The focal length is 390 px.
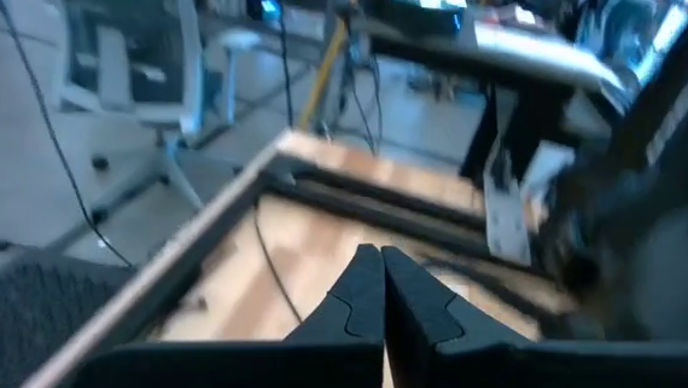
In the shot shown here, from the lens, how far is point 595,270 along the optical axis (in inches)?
9.00

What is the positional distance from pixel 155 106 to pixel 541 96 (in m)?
1.208

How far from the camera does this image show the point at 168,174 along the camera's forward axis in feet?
5.665

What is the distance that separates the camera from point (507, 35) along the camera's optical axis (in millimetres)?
819

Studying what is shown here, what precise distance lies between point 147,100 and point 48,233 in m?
0.659

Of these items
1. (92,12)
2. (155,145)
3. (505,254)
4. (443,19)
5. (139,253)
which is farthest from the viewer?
(155,145)

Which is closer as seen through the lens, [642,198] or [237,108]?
[642,198]

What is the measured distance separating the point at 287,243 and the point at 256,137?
1965mm

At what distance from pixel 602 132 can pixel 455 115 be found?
8.360 ft

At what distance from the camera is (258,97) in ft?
9.149

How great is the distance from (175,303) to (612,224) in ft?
1.117

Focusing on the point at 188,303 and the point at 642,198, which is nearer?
the point at 642,198

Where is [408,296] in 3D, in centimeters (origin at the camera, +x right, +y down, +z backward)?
(1.2, 2.0, -7.5)

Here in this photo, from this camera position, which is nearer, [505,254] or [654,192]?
[654,192]

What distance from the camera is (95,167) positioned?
71.23 inches

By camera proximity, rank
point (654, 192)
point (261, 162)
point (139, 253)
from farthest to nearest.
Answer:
point (139, 253) → point (261, 162) → point (654, 192)

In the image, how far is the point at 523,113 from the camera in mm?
739

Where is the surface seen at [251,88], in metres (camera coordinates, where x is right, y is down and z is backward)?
(-0.678, -0.772, -2.884)

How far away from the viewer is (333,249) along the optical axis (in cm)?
44.1

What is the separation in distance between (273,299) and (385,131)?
2388 millimetres

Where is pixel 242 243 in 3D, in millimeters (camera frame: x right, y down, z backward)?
(-110, 54, -424)

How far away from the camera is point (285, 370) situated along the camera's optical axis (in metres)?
0.035

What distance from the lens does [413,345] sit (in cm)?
7.2
